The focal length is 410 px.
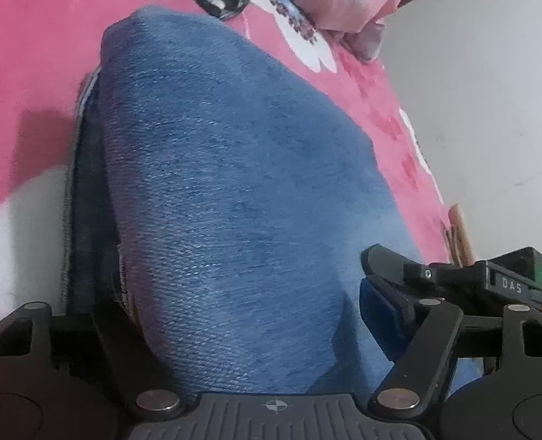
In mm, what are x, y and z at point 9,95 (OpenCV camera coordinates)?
(-98, -44, 124)

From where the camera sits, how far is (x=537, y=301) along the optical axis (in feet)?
0.82

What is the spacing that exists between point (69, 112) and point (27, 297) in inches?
3.13

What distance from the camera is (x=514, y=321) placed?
0.08 m

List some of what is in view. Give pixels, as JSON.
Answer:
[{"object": "folded blue denim jeans", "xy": [233, 177]}]

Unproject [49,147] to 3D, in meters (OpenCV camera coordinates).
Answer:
(-0.082, -0.026, 0.133)

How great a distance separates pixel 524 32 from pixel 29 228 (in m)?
2.08

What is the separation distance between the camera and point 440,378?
6.9 cm

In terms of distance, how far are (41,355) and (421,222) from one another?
2.021ft

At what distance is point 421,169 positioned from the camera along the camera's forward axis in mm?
828

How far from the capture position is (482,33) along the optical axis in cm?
164.6

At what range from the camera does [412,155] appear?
2.676 feet

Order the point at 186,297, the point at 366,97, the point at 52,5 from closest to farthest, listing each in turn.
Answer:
the point at 186,297 < the point at 52,5 < the point at 366,97

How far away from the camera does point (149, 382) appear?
6.8cm

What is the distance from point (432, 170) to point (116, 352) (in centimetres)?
178.3

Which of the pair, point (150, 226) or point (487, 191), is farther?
point (487, 191)

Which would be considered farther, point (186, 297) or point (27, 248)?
point (27, 248)

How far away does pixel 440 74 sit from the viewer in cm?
174.7
